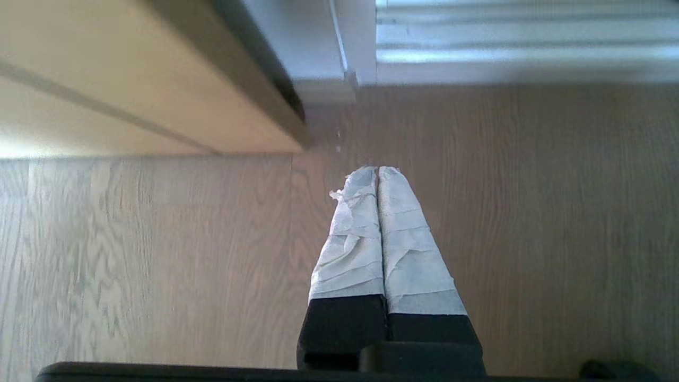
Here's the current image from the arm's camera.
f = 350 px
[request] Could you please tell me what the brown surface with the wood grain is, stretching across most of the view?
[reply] It is a wood floor.
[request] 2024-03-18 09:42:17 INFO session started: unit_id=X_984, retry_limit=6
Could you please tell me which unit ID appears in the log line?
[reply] The unit ID in the log line is X_984.
[request] how far apart the spot at pixel (136, 331) and the wood floor at (158, 255)
[reply] about 14.9 centimeters
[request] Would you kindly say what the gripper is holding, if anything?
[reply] Nothing.
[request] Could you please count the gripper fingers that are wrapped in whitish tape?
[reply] Two fingers.
[request] Depth to the wood floor at (158, 255), please.
[reply] about 64.7 centimeters
